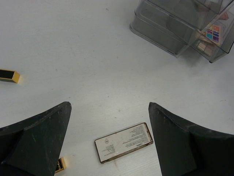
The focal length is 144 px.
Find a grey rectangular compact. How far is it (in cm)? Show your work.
Pixel: (124, 142)
Edges: (97, 152), (149, 132)
Span in the image = sqrt((149 - 97)^2 + (152 - 132)^2) = 56 px
Physical span ≈ 13.2 cm
Distance from the camera = focal length * physical span / span in the image = 144 * 13.2 / 56 = 33.9 cm
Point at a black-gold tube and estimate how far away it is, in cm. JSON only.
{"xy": [9, 76], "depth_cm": 32.4}
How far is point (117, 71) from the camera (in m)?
0.392
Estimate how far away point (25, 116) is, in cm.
32.2
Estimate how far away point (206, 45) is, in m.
0.377
